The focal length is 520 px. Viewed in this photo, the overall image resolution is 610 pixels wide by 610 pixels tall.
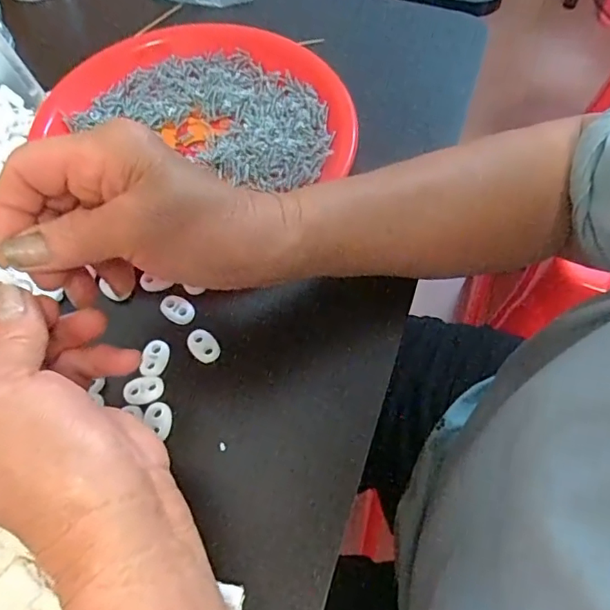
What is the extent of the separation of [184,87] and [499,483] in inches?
14.33

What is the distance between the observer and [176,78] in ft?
1.371

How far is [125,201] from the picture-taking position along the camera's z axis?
211mm

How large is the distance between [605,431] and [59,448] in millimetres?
220

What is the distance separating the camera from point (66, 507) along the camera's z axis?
0.574 feet

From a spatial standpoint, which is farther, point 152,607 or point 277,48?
point 277,48

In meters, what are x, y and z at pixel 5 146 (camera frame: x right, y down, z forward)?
(-0.216, -0.115, 0.375)

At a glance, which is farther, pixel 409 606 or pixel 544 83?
pixel 544 83

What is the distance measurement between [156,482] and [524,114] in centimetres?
154.0

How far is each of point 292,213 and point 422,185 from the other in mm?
82

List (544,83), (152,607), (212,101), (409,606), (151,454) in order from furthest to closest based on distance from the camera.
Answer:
1. (544,83)
2. (212,101)
3. (409,606)
4. (151,454)
5. (152,607)

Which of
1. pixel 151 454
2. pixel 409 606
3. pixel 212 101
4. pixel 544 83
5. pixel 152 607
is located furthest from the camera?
pixel 544 83

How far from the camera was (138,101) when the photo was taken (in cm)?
40.4

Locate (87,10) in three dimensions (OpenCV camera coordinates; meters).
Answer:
(-0.220, -0.299, 0.519)

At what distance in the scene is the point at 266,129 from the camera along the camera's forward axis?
38.6cm

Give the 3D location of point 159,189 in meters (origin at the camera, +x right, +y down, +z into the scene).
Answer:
(-0.060, -0.048, 0.213)

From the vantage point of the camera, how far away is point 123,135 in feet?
0.693

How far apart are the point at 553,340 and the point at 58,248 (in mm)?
304

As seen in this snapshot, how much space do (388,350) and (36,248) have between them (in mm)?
305

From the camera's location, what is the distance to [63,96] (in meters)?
0.387

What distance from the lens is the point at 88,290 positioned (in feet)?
0.899

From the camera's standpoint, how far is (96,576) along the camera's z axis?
0.173 metres

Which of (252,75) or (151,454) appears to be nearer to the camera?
(151,454)
